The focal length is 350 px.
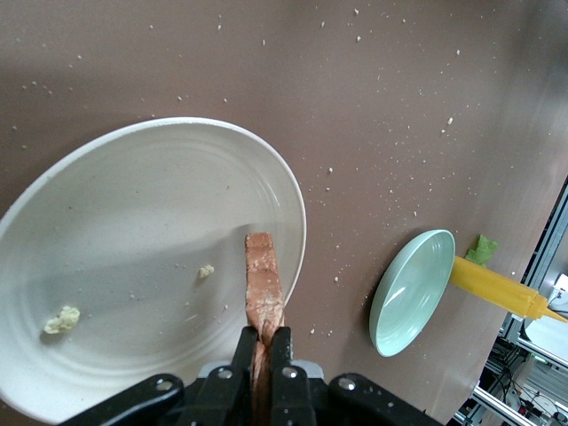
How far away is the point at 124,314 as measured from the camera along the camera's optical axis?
214mm

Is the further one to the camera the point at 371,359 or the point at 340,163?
the point at 371,359

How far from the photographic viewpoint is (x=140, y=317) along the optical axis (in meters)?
0.223

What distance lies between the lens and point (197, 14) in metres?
0.191

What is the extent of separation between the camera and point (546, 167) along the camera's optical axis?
90.8 centimetres

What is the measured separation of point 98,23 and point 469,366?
1367 millimetres

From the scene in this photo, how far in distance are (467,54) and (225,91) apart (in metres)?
0.341

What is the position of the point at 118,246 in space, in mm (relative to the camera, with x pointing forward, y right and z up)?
(198, -97, -17)

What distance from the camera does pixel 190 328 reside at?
0.255 m

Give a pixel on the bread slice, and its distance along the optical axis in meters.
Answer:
[264,287], 0.165 meters

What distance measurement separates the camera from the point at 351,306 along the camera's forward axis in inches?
16.99

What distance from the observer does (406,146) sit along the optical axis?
0.387 metres

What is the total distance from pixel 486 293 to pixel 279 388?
1.902 feet

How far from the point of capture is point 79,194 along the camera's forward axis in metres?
0.171

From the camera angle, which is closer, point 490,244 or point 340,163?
point 340,163

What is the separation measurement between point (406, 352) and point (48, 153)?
64.5cm

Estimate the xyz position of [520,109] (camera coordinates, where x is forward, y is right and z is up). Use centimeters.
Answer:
(60.6, 41.5, 19.0)

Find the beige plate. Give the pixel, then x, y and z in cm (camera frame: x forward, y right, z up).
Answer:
(116,231), at (19.4, -9.7, -0.8)

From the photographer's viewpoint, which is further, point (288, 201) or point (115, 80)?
point (288, 201)
